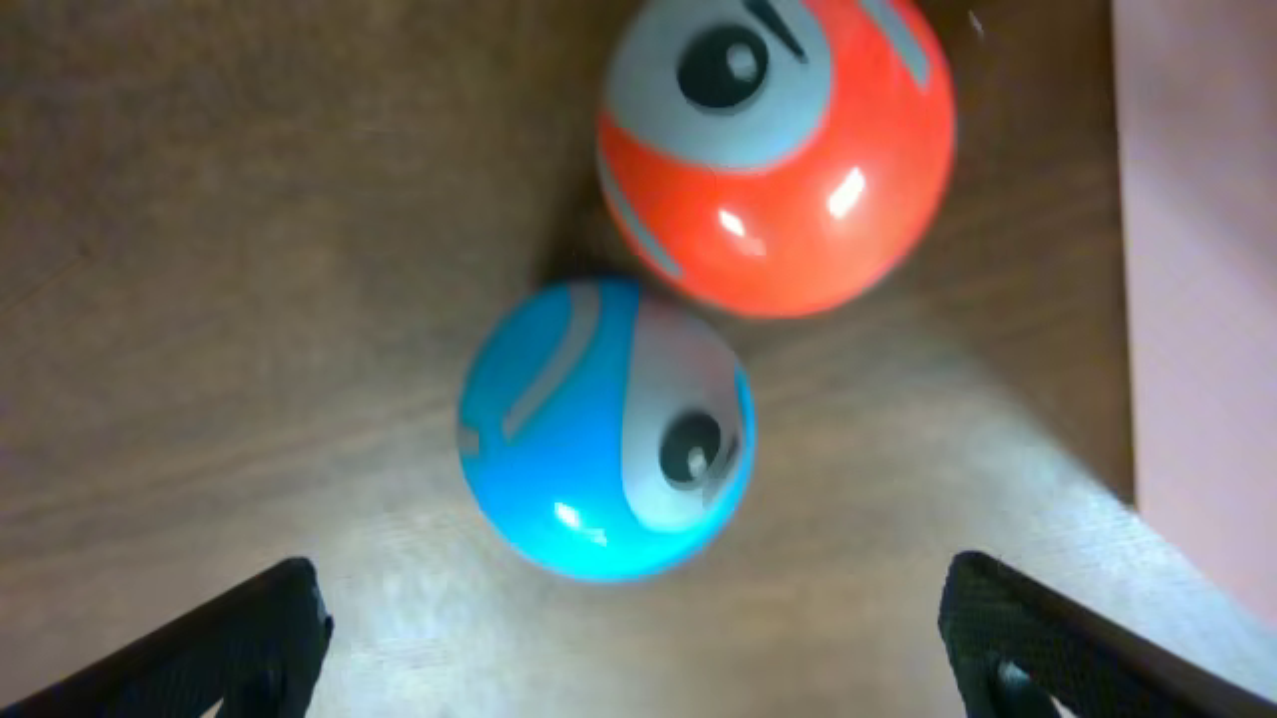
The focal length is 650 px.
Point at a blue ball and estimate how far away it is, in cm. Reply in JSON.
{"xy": [605, 417], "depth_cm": 10.7}
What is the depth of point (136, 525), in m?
0.189
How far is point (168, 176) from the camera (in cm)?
15.1
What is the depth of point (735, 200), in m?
0.091
